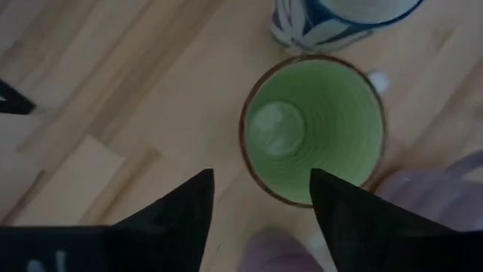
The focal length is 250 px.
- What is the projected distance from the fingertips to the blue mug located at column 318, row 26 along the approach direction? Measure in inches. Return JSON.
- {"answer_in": 2.6}
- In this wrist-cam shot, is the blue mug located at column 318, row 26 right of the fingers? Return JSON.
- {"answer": true}
